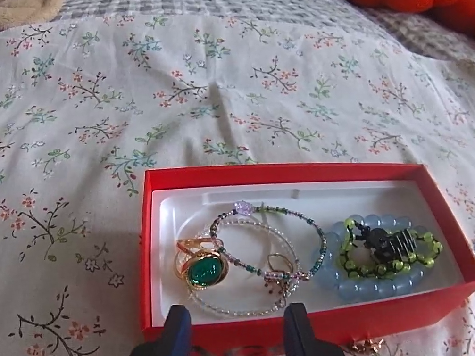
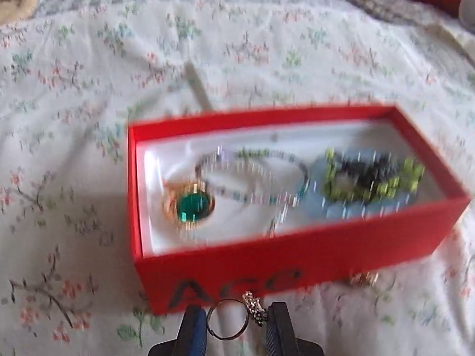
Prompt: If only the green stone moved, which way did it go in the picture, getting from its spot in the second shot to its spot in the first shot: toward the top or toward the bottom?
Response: toward the bottom

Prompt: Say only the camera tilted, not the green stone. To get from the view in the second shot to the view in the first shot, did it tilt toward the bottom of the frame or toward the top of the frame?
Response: toward the top of the frame

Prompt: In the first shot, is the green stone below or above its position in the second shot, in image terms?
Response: below

